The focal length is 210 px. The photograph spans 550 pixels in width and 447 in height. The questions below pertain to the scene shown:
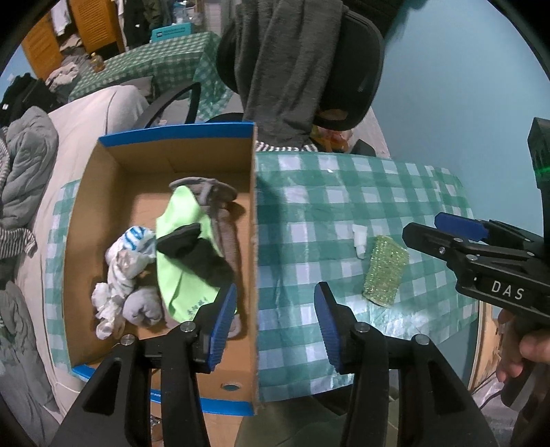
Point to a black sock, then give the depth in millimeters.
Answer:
[195, 250], 214 millimeters

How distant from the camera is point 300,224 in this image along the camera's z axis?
31.2cm

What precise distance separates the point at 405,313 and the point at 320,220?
0.737 feet

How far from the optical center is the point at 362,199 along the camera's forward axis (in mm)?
338

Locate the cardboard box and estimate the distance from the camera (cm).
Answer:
(252, 240), 18.9 cm

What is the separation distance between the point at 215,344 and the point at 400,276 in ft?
1.055

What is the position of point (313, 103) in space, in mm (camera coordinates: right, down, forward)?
(108, -353, 494)

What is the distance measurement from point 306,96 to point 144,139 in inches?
17.65

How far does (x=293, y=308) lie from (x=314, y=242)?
0.102 metres

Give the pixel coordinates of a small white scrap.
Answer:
[360,238]

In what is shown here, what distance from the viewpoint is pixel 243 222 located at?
0.981 ft

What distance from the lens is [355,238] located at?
1.008ft

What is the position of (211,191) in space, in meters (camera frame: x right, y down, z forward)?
(-0.074, -0.048, 0.241)

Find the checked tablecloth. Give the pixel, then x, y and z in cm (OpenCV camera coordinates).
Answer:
(309,213), at (5.5, -2.8, 31.9)

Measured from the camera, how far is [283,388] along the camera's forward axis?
24.5 cm

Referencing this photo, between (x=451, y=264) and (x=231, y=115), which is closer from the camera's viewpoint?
(x=451, y=264)

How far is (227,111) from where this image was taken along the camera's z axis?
1.220 m

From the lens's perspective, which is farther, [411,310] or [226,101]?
[226,101]

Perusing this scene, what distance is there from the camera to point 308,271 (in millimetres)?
296

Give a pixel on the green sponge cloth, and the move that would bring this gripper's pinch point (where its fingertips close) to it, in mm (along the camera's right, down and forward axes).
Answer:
(385, 271), offset (175, 27, 162)

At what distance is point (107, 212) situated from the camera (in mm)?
243

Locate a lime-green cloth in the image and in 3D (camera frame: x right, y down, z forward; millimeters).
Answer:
(174, 283), at (-120, 62, 229)

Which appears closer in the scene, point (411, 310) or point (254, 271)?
point (254, 271)
